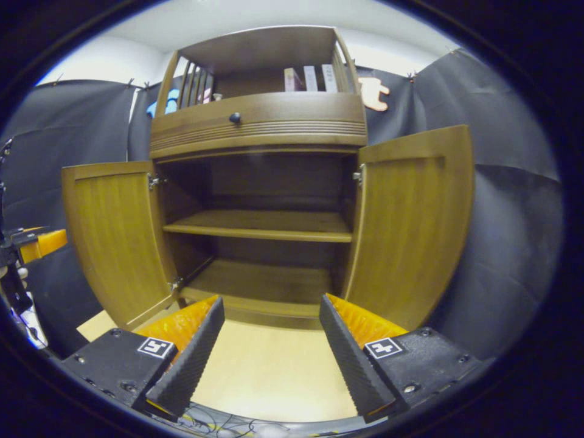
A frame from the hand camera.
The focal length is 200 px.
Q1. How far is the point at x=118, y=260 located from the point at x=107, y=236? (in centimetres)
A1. About 8.1 centimetres.

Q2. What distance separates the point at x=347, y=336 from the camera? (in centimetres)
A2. Around 8.6 centimetres.

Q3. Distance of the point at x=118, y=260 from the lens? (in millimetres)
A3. 332 millimetres.

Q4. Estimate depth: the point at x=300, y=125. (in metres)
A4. 0.385 metres.

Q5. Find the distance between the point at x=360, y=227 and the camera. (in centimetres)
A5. Estimated at 40.8 centimetres.

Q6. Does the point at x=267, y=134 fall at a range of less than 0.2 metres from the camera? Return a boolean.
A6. False

